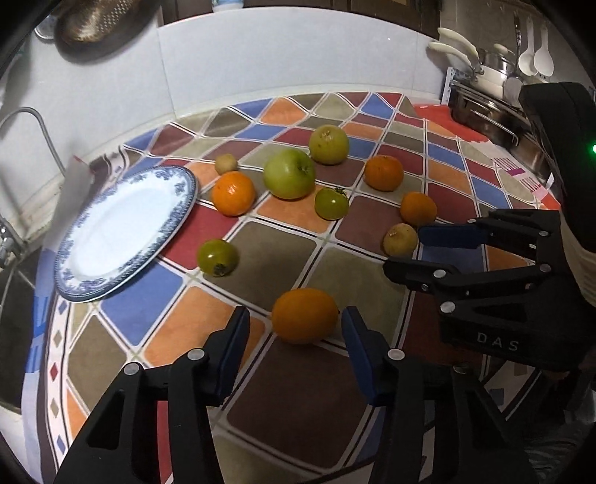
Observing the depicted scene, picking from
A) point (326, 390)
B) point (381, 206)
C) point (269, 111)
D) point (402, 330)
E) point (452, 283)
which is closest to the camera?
point (452, 283)

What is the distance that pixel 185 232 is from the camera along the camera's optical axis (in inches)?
7.74

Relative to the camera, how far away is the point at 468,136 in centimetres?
39.1

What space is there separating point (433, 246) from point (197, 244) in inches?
8.16

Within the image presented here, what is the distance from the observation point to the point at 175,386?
0.06 meters

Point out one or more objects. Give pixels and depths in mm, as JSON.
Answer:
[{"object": "orange", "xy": [304, 315], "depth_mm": 117}]

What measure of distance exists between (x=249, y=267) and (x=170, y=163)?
25.4 cm

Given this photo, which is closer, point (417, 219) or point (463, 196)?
point (417, 219)

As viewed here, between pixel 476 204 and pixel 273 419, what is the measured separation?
307mm

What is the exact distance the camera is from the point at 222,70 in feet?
1.00

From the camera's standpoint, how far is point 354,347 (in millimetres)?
87

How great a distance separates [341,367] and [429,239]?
4.66 inches

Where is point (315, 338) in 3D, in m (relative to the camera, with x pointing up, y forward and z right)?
(-0.048, 0.120, 0.011)

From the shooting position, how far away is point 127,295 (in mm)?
155

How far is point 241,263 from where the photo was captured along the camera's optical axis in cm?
17.2

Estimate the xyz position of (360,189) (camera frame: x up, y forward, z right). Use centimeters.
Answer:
(6.7, 22.9, 6.9)

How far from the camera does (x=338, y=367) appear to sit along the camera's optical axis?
12.1cm

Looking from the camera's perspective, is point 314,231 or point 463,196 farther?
point 463,196
